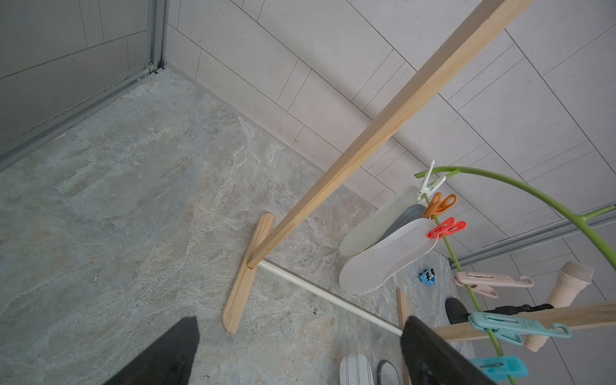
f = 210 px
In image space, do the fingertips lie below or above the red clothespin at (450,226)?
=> In the image, the fingertips are below the red clothespin at (450,226).
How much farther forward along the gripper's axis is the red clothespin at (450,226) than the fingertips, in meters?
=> Still 0.184 m.
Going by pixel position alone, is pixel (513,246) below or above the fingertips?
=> In the picture, pixel (513,246) is above the fingertips.
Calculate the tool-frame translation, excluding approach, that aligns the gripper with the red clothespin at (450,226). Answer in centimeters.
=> Move 20.6 cm to the right and 7.2 cm down.
